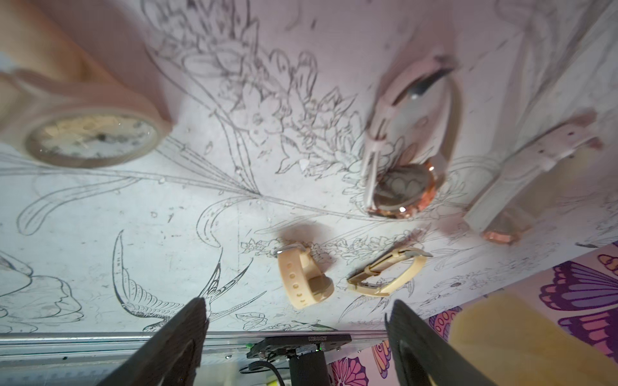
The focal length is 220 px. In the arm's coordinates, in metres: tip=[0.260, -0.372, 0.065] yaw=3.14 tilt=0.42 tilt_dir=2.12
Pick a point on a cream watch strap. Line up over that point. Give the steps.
Cream watch strap: pixel (307, 286)
Spot straight below the gripper: (279, 215)
Offset right in the picture ~ 0.010 m
Offset up in the picture ~ -0.024 m
Picture right, in the arm's axes = (cos(yaw), sin(yaw)) = (cos(3.14), sin(3.14)) = (-1.000, 0.002)
Picture up, in the arm's axes = (-sin(yaw), cos(yaw)) = (-0.002, -1.000)
Move = offset right * picture right + offset up * picture up = 0.010 * (-1.000, 0.002) + (-0.024) * (-0.002, -1.000) = (-0.010, 0.024) m
Target = tip + move = (0.260, -0.372) + (-0.010, 0.024) = (0.250, -0.348) m
Length of the move = sqrt((-0.010)**2 + 0.024**2) = 0.026 m
Lined up before the move (within 0.02 m)? 0.026 >= 0.02, so no
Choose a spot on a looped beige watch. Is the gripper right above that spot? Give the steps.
Looped beige watch: pixel (397, 255)
Spot straight below the gripper: (279, 215)
Offset right in the picture ~ 0.094 m
Offset up in the picture ~ -0.063 m
Picture right, in the arm's axes = (cos(yaw), sin(yaw)) = (cos(3.14), sin(3.14)) = (-1.000, 0.002)
Picture up, in the arm's axes = (-sin(yaw), cos(yaw)) = (-0.002, -1.000)
Move = offset right * picture right + offset up * picture up = 0.094 * (-1.000, 0.002) + (-0.063) * (-0.002, -1.000) = (-0.094, 0.063) m
Target = tip + move = (0.260, -0.372) + (-0.094, 0.063) = (0.166, -0.309) m
Length of the move = sqrt((-0.094)**2 + 0.063**2) = 0.113 m
Lined up (within 0.02 m)? 0.113 >= 0.02, so no
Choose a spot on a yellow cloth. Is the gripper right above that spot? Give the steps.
Yellow cloth: pixel (505, 338)
Spot straight below the gripper: (279, 215)
Offset right in the picture ~ 0.126 m
Offset up in the picture ~ -0.055 m
Picture right, in the arm's axes = (cos(yaw), sin(yaw)) = (cos(3.14), sin(3.14)) = (-1.000, 0.002)
Picture up, in the arm's axes = (-sin(yaw), cos(yaw)) = (-0.002, -1.000)
Move = offset right * picture right + offset up * picture up = 0.126 * (-1.000, 0.002) + (-0.055) * (-0.002, -1.000) = (-0.126, 0.055) m
Target = tip + move = (0.260, -0.372) + (-0.126, 0.055) = (0.134, -0.317) m
Length of the move = sqrt((-0.126)**2 + 0.055**2) = 0.137 m
Lined up (within 0.02 m)? 0.137 >= 0.02, so no
